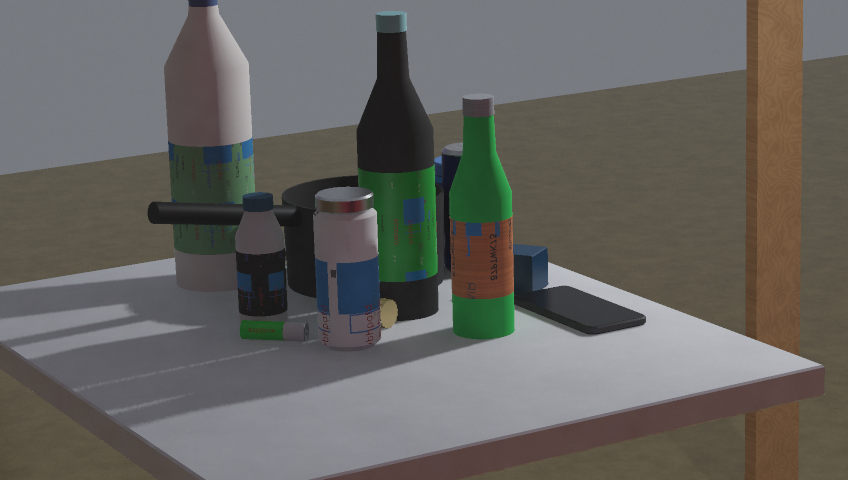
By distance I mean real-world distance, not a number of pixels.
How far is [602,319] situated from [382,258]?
0.736 ft

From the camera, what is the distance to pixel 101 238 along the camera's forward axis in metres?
6.133

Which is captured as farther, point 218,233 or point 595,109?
point 595,109

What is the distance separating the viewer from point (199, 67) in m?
2.347

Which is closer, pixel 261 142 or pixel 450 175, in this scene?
pixel 450 175

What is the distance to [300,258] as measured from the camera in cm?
237.1

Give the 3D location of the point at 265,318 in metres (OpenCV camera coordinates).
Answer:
(-0.155, 0.077, 2.254)

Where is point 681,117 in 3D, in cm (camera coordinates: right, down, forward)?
(83.8, -39.8, 748.2)

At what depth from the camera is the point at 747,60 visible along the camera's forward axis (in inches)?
150.41

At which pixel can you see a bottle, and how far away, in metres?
(400, 176), 2.241 metres

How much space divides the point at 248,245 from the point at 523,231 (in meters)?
3.855

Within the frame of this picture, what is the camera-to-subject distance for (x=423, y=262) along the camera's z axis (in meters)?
2.271

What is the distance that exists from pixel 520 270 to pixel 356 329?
0.247 meters

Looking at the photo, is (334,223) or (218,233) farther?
(218,233)

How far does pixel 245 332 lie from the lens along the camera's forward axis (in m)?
2.222

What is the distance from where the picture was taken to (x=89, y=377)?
2126 millimetres

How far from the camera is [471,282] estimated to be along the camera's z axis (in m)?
2.195

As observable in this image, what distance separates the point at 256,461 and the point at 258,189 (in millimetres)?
4781
